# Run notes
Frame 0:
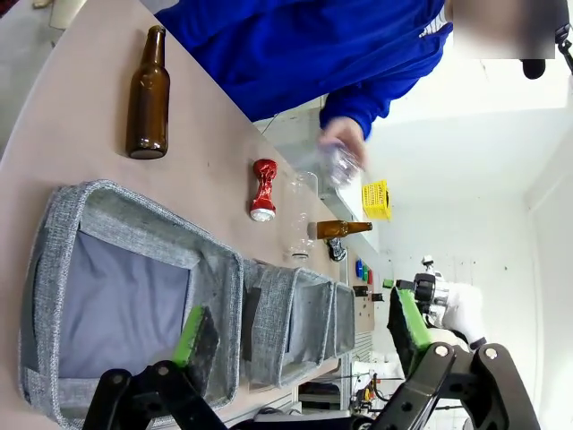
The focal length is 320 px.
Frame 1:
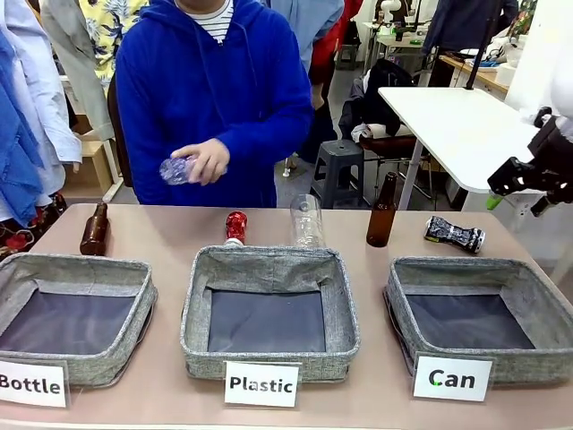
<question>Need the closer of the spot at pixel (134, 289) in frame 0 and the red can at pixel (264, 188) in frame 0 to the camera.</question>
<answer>The spot at pixel (134, 289) in frame 0</answer>
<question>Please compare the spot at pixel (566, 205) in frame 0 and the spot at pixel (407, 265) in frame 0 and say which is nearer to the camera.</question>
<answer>The spot at pixel (566, 205) in frame 0</answer>
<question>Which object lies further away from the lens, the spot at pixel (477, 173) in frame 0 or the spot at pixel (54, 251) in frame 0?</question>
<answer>The spot at pixel (477, 173) in frame 0</answer>
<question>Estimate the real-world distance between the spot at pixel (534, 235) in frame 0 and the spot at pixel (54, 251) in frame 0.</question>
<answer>4.14 m</answer>
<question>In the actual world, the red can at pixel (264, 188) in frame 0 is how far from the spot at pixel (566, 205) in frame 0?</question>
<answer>2.91 m</answer>
